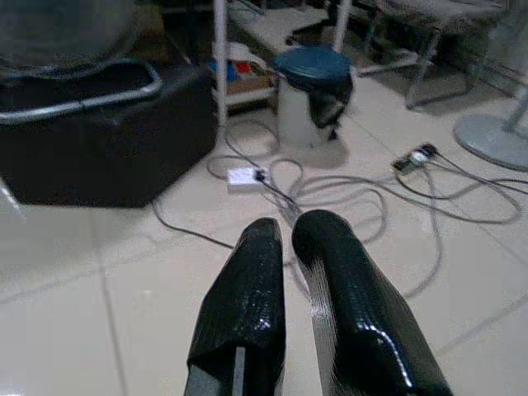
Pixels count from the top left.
Distance of the blue lid near (316, 66) from the lens?
Somewhere near 43.6 inches.
Let me check the distance from the white power strip near (242, 179) to the blue lid near (316, 66).
Close to 17.3 inches.
What length does the white power strip near (242, 179) have?
I'd say 5.1 inches.
Along the viewing direction, how far away is the white power strip near (242, 179)?
44.0 inches, roughly.
